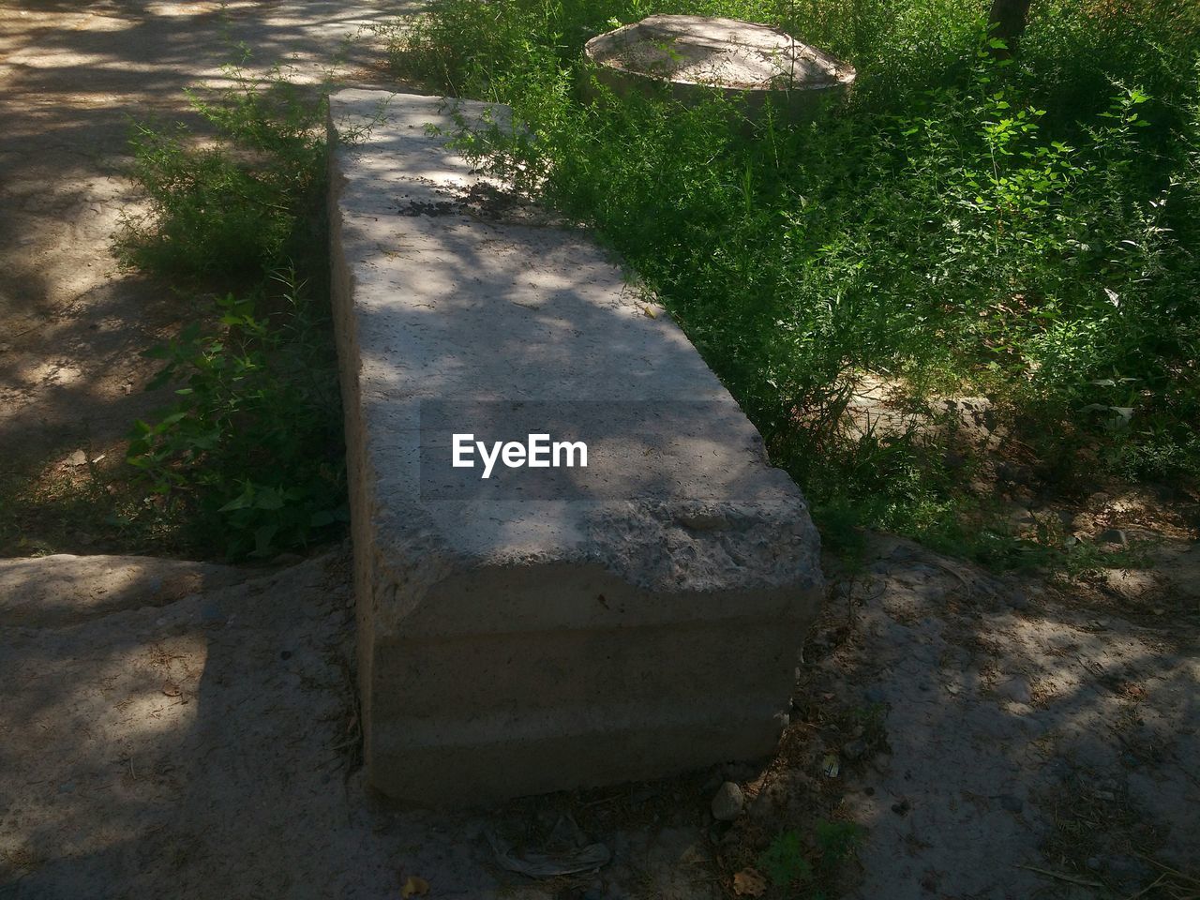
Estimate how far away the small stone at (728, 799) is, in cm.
228.3
